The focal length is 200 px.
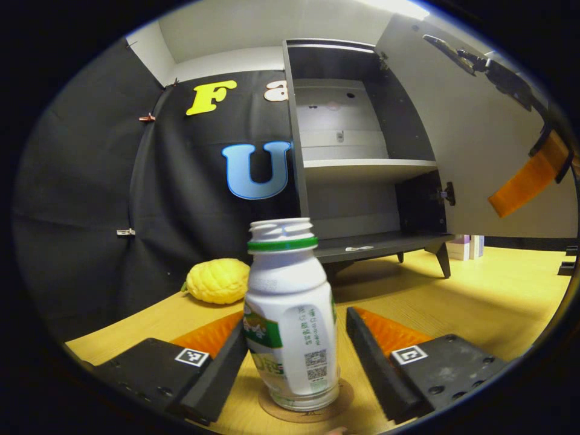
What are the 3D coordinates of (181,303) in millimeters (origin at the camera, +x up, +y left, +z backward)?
(-271, 307, -431)

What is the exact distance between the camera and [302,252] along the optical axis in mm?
102

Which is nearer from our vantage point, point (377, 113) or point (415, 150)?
point (415, 150)

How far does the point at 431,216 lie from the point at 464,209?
14.0cm

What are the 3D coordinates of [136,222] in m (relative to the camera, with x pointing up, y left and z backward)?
(-0.027, 0.795, -0.767)

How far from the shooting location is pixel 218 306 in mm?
428

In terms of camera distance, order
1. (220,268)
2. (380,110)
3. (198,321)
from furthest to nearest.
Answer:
(380,110) → (220,268) → (198,321)

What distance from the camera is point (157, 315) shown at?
13.17 inches

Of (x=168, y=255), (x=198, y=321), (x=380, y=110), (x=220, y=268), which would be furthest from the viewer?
(x=168, y=255)

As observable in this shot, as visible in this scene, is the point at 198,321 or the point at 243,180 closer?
the point at 198,321

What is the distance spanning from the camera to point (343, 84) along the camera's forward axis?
67.3cm

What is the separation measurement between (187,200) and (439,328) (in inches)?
39.31

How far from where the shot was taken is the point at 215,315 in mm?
375

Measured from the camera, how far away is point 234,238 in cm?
82.9

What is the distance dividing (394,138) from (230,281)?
743 mm

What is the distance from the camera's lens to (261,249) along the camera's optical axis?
0.324 feet

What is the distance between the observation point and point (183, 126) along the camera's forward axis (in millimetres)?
836

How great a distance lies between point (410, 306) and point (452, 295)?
111 mm

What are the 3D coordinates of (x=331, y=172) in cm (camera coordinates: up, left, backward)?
(11.4, -9.2, -41.3)

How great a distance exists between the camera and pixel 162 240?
794 millimetres

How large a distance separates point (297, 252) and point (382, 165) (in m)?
0.349

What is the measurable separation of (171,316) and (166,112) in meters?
1.209

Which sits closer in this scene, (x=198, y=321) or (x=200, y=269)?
(x=198, y=321)
